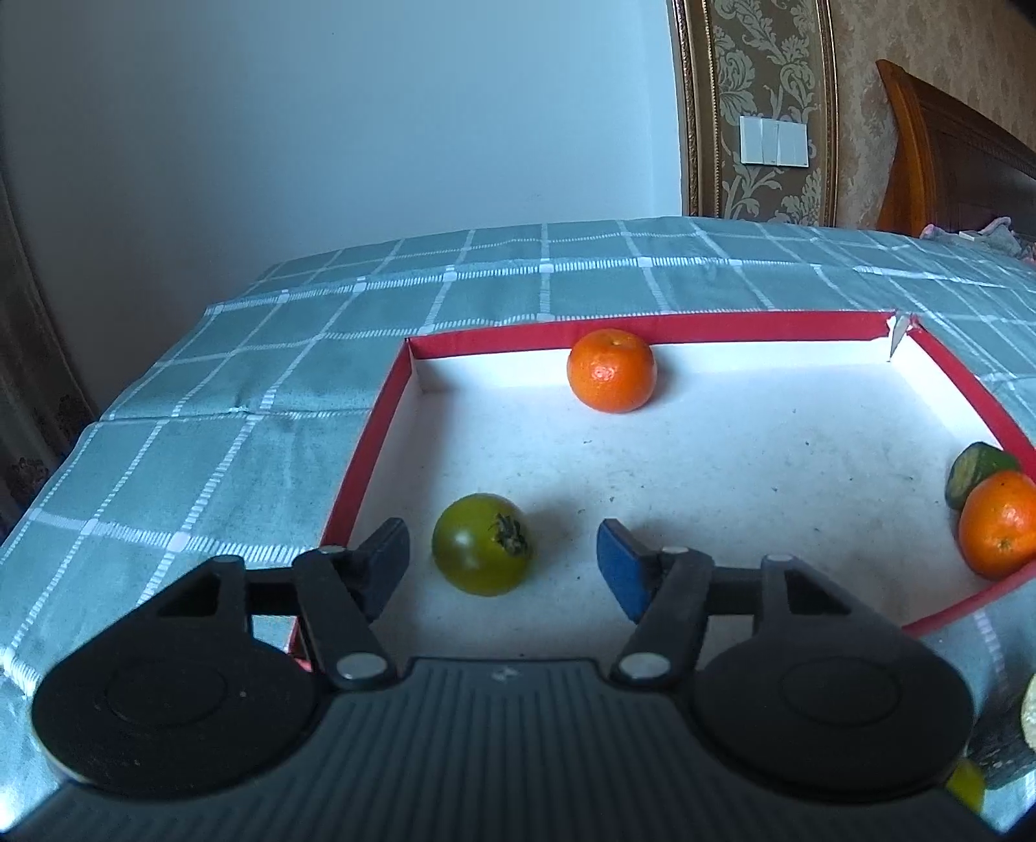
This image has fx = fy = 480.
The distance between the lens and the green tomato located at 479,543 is 14 centimeters.
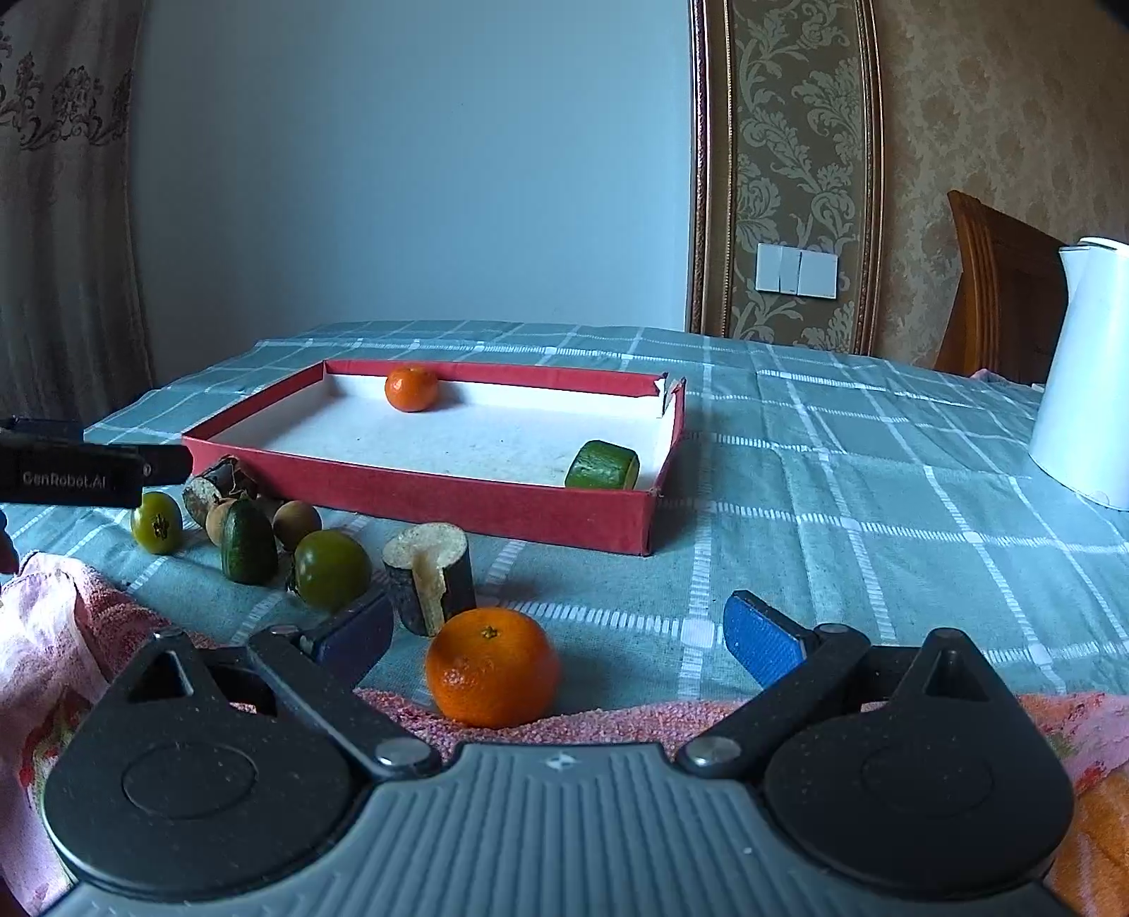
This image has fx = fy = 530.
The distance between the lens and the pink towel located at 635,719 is 15 centimeters.
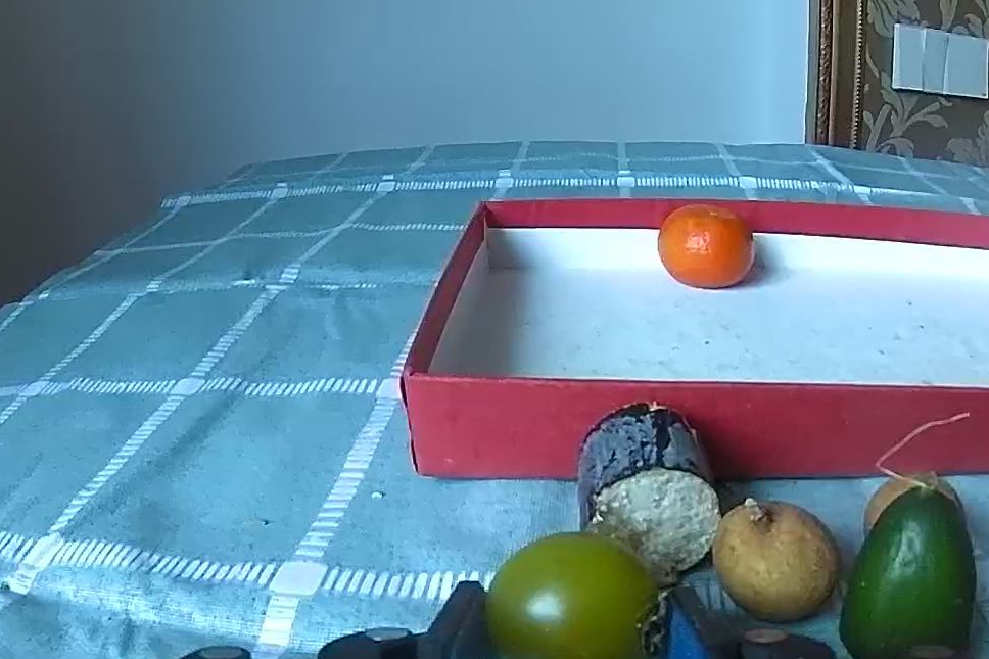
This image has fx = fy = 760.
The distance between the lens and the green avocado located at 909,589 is 15 centimeters.
